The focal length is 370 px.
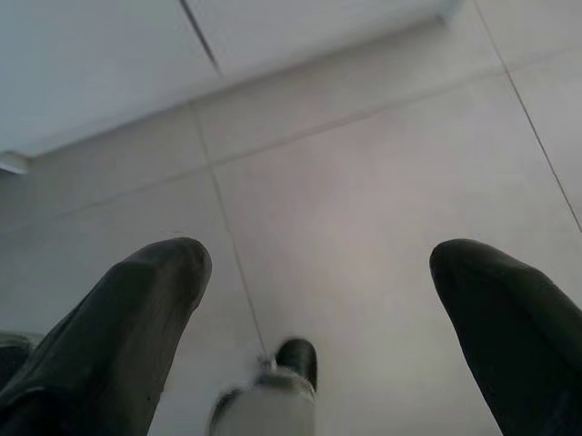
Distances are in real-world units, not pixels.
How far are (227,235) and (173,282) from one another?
570 mm

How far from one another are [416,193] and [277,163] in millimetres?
242

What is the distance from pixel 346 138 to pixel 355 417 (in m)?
0.459

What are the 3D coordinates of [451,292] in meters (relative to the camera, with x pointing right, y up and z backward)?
(0.040, -0.020, -0.092)

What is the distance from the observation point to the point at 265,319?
614mm

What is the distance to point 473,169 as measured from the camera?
61.9 cm

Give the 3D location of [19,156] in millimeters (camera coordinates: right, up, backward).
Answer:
(-509, 105, -687)

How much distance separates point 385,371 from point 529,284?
0.577 metres

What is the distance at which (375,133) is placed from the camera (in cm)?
64.1

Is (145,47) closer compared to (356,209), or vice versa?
(145,47)

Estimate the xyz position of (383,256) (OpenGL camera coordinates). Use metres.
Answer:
(0.150, -0.072, -0.605)

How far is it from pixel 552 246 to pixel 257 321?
0.494 metres

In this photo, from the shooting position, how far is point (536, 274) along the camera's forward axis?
74 mm

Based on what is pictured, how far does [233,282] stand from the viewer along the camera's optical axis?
629 millimetres

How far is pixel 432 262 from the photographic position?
0.343ft

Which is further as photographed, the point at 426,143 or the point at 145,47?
the point at 426,143

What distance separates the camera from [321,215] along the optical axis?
62.8 centimetres

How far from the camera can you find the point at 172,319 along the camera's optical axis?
82 millimetres

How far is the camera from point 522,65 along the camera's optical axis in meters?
0.633

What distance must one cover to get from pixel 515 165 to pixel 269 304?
0.471m
